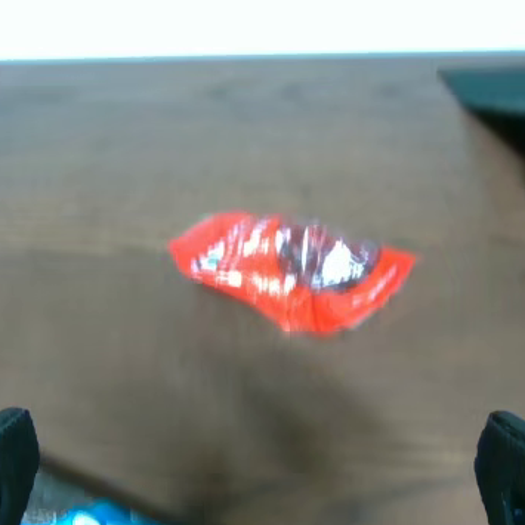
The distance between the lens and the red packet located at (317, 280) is 31.8 cm.
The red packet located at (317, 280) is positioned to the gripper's right.
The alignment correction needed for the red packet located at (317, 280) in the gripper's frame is 4.3 cm right and 7.6 cm down.
